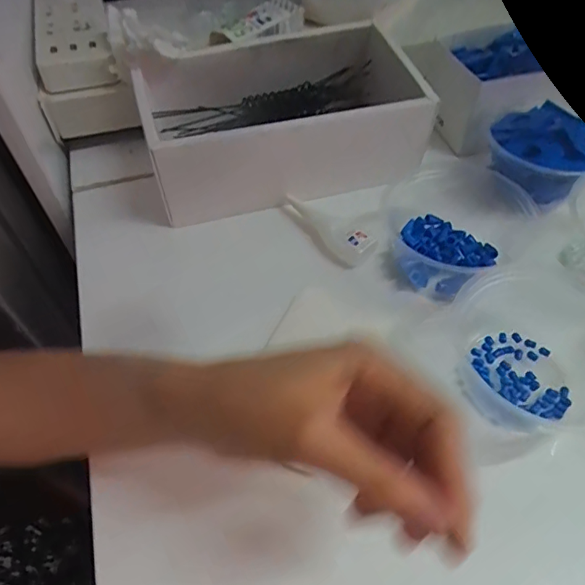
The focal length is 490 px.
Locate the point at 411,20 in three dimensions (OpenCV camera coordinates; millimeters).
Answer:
(127, -290, 519)

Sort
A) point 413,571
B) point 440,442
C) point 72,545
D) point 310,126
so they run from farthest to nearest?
point 72,545
point 310,126
point 413,571
point 440,442

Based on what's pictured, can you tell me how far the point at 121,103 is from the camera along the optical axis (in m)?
0.461

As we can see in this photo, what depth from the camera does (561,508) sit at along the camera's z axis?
0.954 ft

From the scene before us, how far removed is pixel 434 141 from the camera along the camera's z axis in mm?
487

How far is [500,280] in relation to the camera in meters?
0.380

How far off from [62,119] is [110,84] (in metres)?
0.070

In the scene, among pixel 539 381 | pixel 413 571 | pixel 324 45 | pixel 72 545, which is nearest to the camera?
pixel 413 571

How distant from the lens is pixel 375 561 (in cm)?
27.3

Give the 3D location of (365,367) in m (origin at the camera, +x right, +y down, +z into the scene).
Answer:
(0.030, 0.031, 0.202)

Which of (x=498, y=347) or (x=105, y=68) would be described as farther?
(x=105, y=68)

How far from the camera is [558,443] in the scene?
31.2 cm

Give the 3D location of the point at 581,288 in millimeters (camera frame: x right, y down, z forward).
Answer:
(225, -3, 380)

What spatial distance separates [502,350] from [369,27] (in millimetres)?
308

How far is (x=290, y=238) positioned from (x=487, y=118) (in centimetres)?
20.3

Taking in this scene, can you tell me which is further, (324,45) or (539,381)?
(324,45)

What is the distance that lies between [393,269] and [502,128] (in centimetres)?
16.1

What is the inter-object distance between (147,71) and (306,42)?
141 mm

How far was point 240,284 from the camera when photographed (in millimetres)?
482

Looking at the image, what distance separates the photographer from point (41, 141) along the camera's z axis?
0.534 metres

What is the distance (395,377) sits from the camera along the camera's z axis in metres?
0.201

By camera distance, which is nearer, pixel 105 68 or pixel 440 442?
pixel 440 442
